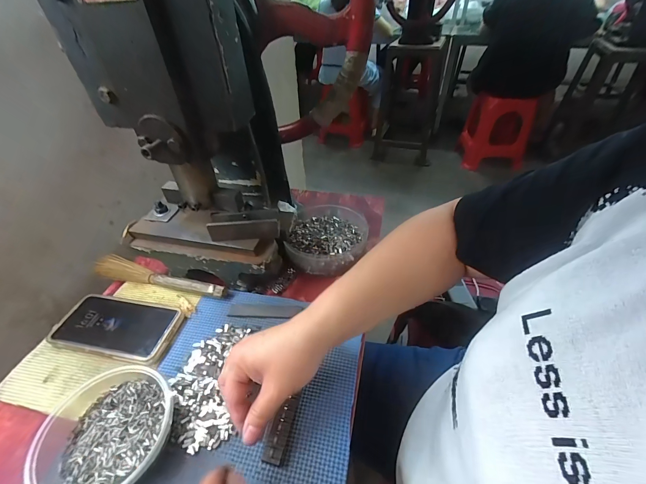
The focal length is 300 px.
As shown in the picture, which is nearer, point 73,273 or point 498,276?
point 498,276

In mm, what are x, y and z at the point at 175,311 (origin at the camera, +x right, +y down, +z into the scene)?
(-197, 94, 402)

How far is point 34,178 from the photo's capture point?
48.8 cm

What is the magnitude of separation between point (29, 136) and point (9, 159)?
4.5 centimetres

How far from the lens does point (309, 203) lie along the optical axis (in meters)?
0.64

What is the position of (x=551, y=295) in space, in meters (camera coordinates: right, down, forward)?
(0.154, 0.036, 0.204)

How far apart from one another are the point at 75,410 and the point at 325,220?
0.42 m

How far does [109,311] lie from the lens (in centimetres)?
41.0

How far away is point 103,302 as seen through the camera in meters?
0.42

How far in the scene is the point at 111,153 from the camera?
1.792 ft

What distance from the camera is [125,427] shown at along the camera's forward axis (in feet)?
0.94

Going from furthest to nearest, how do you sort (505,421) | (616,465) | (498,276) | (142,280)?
(142,280) > (498,276) > (505,421) > (616,465)

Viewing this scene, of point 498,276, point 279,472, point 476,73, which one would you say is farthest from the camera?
point 476,73

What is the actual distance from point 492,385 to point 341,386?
173 millimetres

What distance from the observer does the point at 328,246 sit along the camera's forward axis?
47.7 centimetres

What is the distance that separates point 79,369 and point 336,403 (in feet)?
1.02

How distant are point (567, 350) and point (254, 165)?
1.387 feet

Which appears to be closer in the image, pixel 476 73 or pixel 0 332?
pixel 0 332

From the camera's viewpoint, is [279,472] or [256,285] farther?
[256,285]

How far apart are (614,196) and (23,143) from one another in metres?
0.71

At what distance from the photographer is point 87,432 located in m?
0.29

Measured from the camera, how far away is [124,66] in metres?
0.29

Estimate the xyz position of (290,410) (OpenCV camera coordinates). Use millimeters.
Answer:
(-34, 173, 308)
